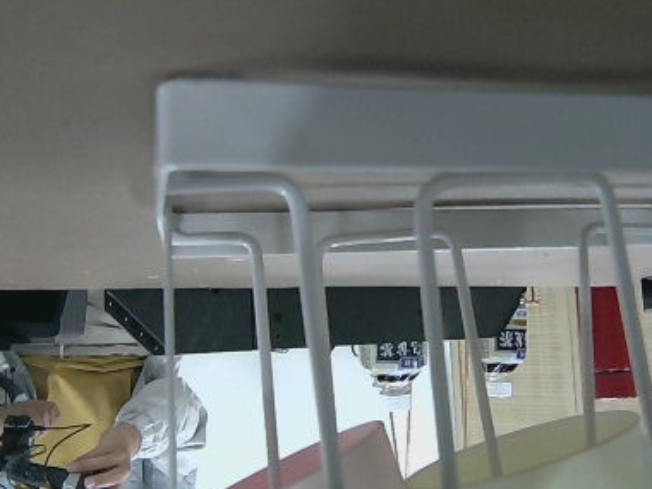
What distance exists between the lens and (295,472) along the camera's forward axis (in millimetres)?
240

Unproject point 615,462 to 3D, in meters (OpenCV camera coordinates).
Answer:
(0.079, 0.060, 0.214)

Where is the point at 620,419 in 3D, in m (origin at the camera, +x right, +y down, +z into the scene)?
(0.092, 0.055, 0.243)

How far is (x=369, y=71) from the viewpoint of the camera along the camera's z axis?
0.13m

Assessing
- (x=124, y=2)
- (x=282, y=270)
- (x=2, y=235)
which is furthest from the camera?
(x=282, y=270)

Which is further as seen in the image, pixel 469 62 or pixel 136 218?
pixel 136 218

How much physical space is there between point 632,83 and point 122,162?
11.0cm

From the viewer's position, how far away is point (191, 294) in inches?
22.75

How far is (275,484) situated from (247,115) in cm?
12.5

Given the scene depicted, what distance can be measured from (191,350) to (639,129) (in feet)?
1.53

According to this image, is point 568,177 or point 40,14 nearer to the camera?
point 40,14

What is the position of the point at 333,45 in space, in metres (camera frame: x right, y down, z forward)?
(0.001, -0.029, 0.116)

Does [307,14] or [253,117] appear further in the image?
[253,117]

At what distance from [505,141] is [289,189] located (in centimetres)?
4.1

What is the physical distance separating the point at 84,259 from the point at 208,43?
27.7cm

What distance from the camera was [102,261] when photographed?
1.259 feet

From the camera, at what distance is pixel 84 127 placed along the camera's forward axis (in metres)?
0.15

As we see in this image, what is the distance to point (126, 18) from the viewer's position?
0.342 ft

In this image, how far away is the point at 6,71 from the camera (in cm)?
12.2

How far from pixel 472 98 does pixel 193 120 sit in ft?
0.15

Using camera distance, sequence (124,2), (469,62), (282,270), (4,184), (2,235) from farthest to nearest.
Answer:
(282,270)
(2,235)
(4,184)
(469,62)
(124,2)

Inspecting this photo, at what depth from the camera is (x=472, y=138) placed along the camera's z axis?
134 mm

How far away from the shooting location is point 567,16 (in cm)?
10.7
